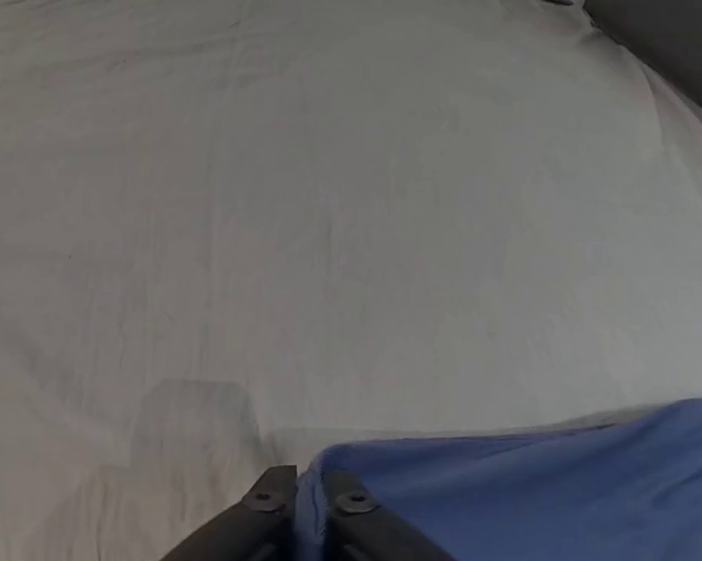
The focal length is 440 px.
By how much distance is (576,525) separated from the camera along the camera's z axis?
0.604ft

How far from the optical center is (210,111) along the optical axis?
331 mm

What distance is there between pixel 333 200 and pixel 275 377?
0.13 metres

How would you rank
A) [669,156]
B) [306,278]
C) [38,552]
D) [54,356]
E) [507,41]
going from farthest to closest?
[507,41], [669,156], [306,278], [54,356], [38,552]

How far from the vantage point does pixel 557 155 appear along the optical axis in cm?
40.2

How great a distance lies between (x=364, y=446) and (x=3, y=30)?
2.118 ft

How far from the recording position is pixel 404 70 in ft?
1.46

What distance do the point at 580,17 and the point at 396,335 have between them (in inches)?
45.78

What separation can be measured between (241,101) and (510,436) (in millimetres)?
323

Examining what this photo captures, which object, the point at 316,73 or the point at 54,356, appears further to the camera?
the point at 316,73

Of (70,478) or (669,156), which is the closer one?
(70,478)

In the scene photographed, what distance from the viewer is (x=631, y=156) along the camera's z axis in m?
0.45

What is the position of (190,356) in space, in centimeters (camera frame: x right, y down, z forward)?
(-7.9, 3.8, 20.7)

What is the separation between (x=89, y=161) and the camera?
0.27m

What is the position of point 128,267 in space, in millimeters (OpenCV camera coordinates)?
(-126, -7, 229)

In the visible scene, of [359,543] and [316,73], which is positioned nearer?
[359,543]

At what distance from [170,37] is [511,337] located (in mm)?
450

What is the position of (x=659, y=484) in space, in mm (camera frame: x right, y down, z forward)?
(186, 120, 205)

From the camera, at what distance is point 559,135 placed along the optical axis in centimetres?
43.4

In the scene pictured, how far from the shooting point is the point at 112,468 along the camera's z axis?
165mm

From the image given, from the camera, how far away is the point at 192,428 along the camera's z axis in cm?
18.5

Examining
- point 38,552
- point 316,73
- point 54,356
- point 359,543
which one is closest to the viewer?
point 359,543

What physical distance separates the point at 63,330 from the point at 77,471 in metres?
0.08
